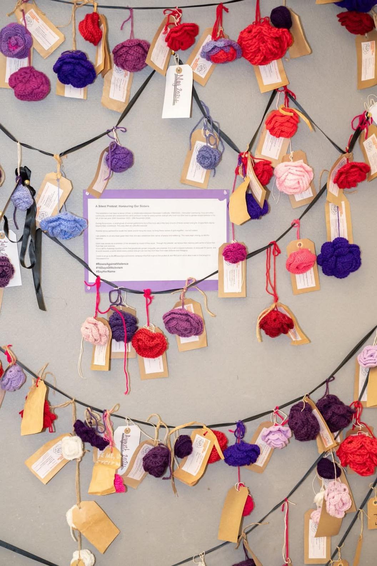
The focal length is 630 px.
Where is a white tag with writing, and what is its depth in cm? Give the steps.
Pixel: (177, 91)
Opposite edges: (175, 117), (180, 65)
Apparent size = √((180 − 175)² + (117 − 65)²) = 52 px
Real size ≈ 10.8 cm
Distance = focal length × real size / apparent size = 630 × 10.8 / 52 = 130.8 cm
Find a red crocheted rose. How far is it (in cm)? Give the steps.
Pixel: (264, 42)
Opposite edges: (239, 45), (292, 39)
Apparent size = √((292 − 239)² + (45 − 39)²) = 53 px
Real size ≈ 10.8 cm
Distance = focal length × real size / apparent size = 630 × 10.8 / 53 = 128.4 cm
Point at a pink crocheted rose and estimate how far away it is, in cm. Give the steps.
Pixel: (337, 499)
Opposite edges: (336, 481), (339, 518)
Apparent size = √((339 − 336)² + (518 − 481)²) = 37 px
Real size ≈ 8.0 cm
Distance = focal length × real size / apparent size = 630 × 8.0 / 37 = 136.2 cm
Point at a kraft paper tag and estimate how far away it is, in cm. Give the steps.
Pixel: (193, 165)
Opposite edges: (195, 186), (196, 129)
Apparent size = √((196 − 195)² + (186 − 129)²) = 57 px
Real size ≈ 11.9 cm
Distance = focal length × real size / apparent size = 630 × 11.9 / 57 = 131.5 cm
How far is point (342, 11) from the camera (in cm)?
133.6
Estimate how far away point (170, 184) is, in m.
1.335
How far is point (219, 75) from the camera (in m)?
1.327
